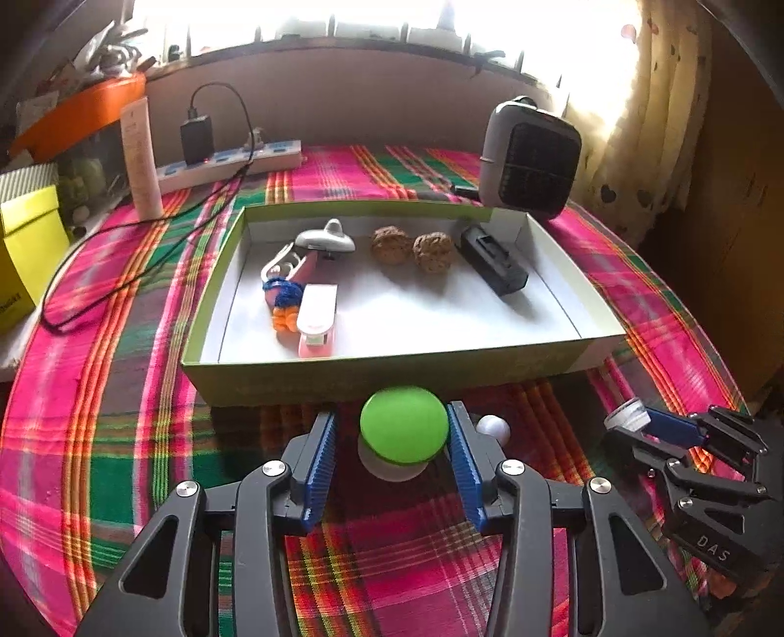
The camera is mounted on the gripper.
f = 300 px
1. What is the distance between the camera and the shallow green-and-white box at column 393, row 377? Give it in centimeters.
12.8 centimeters
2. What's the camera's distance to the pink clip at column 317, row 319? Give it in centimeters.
14.0 centimeters
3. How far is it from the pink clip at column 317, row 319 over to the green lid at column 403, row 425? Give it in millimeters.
66 millimeters
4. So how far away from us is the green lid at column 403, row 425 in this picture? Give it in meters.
0.105 meters
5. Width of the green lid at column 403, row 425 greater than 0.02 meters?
yes
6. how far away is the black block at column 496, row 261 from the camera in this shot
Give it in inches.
8.1 inches
